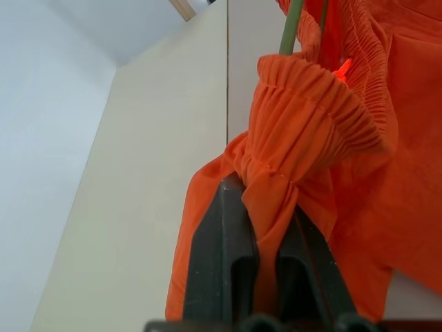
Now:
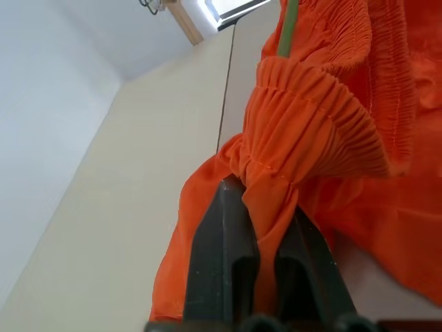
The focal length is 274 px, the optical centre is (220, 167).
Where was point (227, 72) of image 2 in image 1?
[225, 47]
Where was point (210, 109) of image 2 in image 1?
[213, 88]
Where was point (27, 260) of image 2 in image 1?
[54, 251]
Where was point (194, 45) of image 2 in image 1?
[186, 20]
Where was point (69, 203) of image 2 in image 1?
[84, 194]
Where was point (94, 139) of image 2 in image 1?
[98, 128]
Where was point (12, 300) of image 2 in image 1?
[47, 289]
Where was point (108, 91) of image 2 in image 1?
[105, 77]
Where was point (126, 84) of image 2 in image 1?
[122, 67]
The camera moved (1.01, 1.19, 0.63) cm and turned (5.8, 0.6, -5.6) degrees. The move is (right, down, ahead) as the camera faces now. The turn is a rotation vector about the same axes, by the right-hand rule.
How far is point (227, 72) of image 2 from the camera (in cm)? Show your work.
Same point in image 1: (225, 47)
Lens distortion: small
Corrected for the turn = (225, 47) rotated by (-5.8, -0.6, 5.6) degrees = (232, 80)
Shift in y = 80 - 72 = 8 px, too small to triangulate
Depth ≈ 51.5 cm
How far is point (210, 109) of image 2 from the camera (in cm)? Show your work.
Same point in image 1: (213, 88)
Lens distortion: small
Corrected for the turn = (213, 88) rotated by (-5.8, -0.6, 5.6) degrees = (217, 117)
Shift in y = 117 - 109 = 8 px, too small to triangulate
Depth ≈ 46.4 cm
